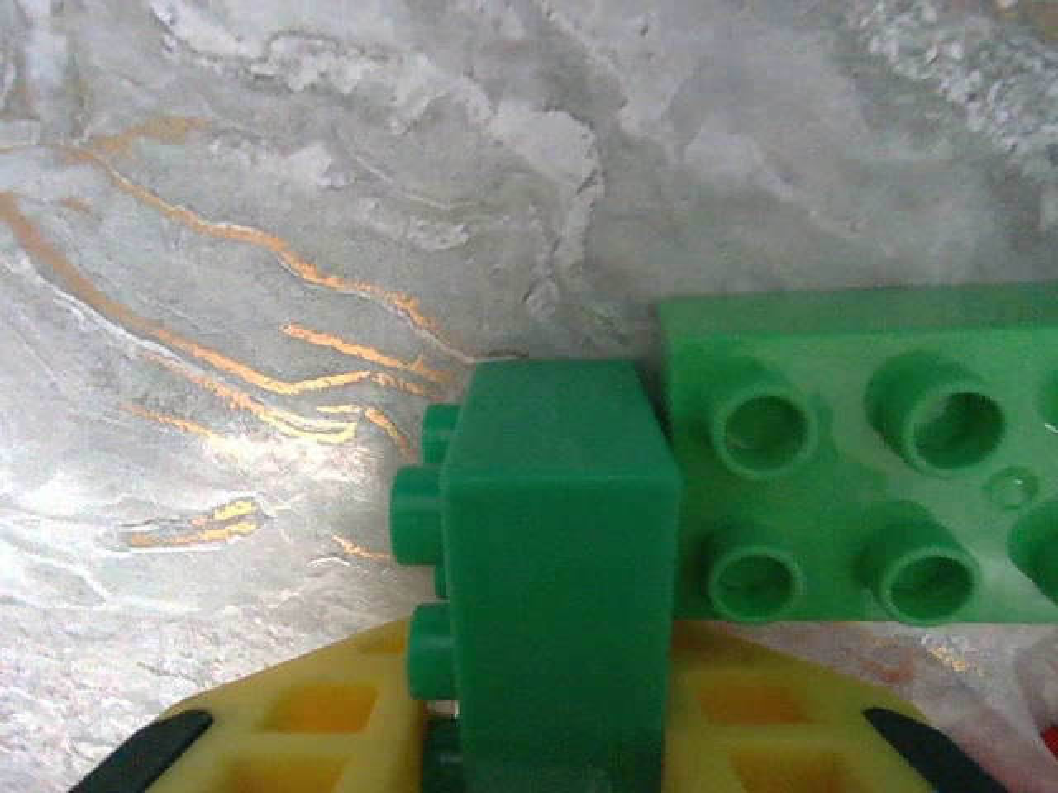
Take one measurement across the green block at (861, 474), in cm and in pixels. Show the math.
Physical size ≈ 3.4 cm
Endpoints: (859, 293), (864, 619)
Size in the image = √((864 − 859)² + (619 − 293)²) = 326 px
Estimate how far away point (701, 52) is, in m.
0.07
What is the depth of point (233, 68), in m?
0.07
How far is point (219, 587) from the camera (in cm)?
9.9
